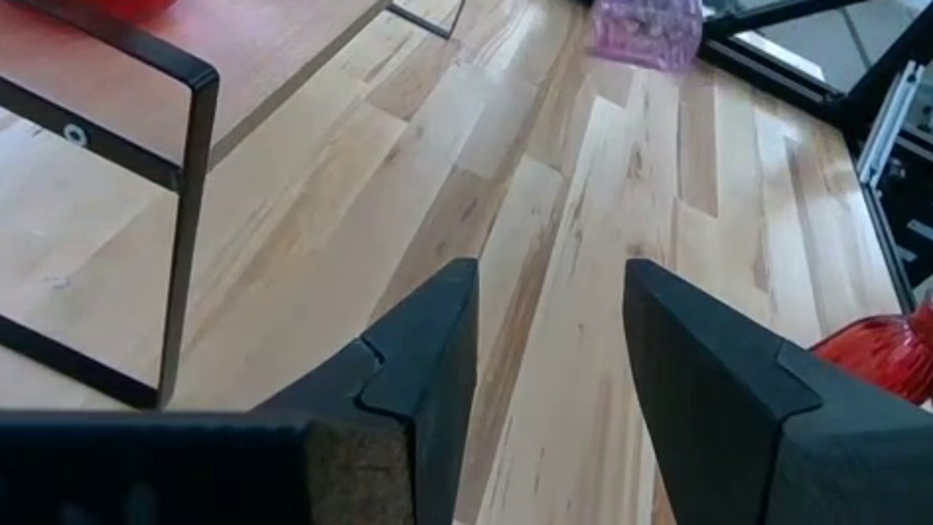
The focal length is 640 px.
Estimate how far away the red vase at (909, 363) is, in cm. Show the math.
Physical size ≈ 5.5 cm
Edge pixels: (885, 316), (927, 399)
Size in the image = √((927 − 885)² + (399 − 316)²) = 93 px
Depth = focal length × physical size ÷ size in the image = 640 × 5.5 ÷ 93 = 37.8 cm
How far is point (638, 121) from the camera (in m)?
0.615
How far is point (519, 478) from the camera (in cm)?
31.5
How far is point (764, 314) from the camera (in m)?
0.478
